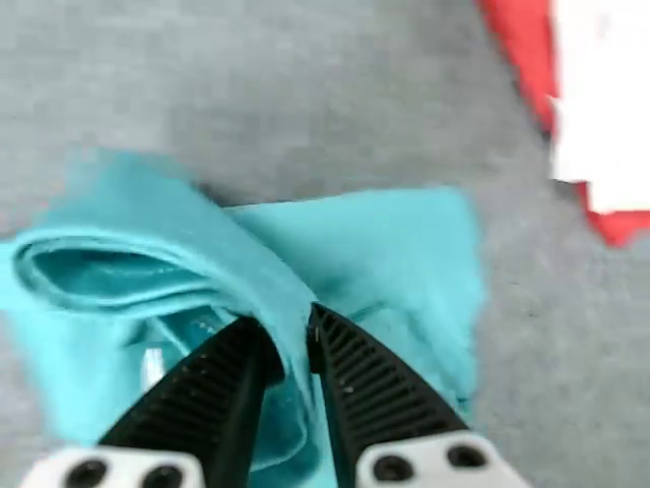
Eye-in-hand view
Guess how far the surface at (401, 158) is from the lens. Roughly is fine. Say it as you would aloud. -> Two hundred nine millimetres.
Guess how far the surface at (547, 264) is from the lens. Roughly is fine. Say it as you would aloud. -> Two hundred twenty-six millimetres.
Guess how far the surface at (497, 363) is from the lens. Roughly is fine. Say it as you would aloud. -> Two hundred twenty-four millimetres.
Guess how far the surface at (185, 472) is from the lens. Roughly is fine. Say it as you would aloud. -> Seventy-two millimetres.
